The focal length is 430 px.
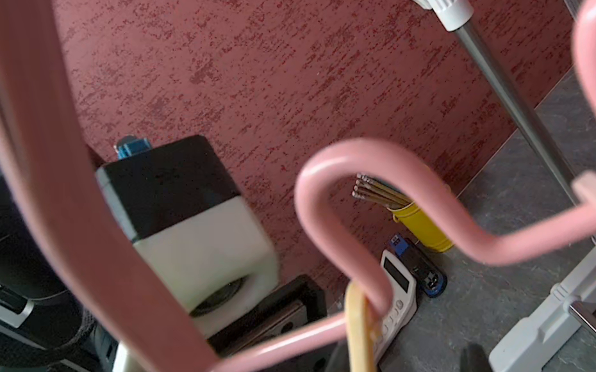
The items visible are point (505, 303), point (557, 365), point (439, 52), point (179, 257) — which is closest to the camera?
point (179, 257)

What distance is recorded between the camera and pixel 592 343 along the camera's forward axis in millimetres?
447

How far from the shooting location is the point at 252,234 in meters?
0.127

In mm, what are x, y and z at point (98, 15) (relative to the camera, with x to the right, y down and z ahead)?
(-266, -226, 668)

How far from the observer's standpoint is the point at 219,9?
2.240 ft

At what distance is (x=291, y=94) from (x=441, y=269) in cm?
37.1

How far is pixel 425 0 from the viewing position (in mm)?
343

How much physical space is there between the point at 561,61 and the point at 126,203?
92.7 cm

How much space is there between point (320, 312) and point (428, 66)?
0.649 metres

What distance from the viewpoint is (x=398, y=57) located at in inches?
29.25

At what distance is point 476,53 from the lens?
0.343 m

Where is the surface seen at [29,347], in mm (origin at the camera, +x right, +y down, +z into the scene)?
(-121, 69, 258)

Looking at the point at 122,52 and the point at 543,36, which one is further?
the point at 543,36

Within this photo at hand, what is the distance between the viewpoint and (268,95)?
735 millimetres

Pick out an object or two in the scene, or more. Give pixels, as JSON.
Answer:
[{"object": "hanger", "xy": [18, 70]}]

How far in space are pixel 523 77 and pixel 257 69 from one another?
0.525 m

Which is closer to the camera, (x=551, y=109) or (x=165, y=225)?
(x=165, y=225)

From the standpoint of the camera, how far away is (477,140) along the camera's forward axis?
2.695 ft
